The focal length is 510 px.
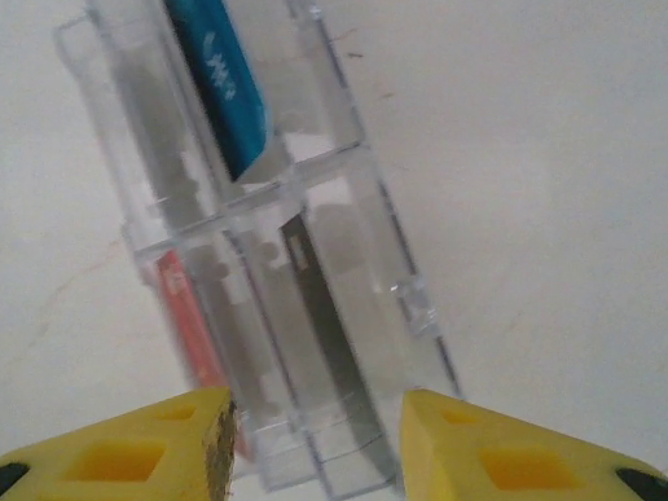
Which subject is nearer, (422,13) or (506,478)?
(506,478)

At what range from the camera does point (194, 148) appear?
0.230 m

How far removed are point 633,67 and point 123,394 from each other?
27.8 centimetres

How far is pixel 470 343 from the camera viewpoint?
23.5 centimetres

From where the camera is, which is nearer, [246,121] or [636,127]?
[246,121]

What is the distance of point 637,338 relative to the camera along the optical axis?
0.235m

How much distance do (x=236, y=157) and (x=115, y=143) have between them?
0.098 meters

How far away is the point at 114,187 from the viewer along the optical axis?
0.232 meters

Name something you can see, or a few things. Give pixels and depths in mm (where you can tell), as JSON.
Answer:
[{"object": "blue card", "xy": [210, 49], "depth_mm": 157}, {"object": "clear tray", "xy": [417, 308]}, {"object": "black card", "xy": [326, 321]}, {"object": "red card", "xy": [190, 321], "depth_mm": 219}]

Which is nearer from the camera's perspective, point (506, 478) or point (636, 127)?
point (506, 478)

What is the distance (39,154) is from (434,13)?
0.643 ft

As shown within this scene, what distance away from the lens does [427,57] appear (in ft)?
0.756

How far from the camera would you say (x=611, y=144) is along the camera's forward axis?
233 mm

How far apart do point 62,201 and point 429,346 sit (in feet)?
0.601

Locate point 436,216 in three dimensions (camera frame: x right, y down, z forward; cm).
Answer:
(4.6, -1.5, 23.3)

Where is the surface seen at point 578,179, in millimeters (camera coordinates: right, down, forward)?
(110, -32, 233)

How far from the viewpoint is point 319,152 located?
0.232 meters

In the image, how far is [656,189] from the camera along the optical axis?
23.3 cm
